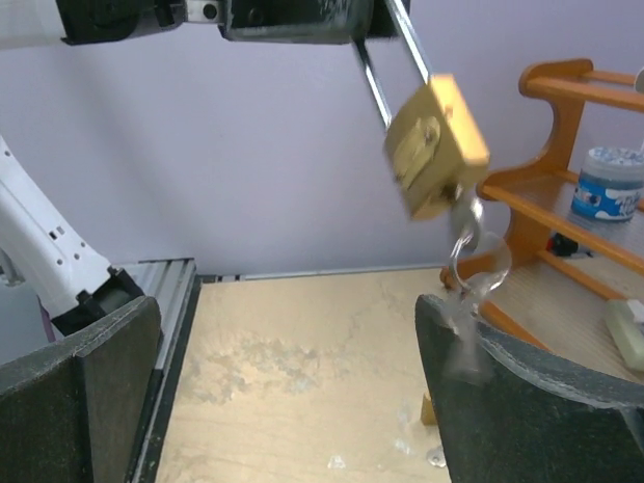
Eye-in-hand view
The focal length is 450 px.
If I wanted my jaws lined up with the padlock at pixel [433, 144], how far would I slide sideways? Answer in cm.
3.6 to the right
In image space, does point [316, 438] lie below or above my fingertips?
below
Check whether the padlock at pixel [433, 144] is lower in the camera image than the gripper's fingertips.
no
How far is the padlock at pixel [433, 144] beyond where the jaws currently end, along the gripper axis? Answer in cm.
0.8
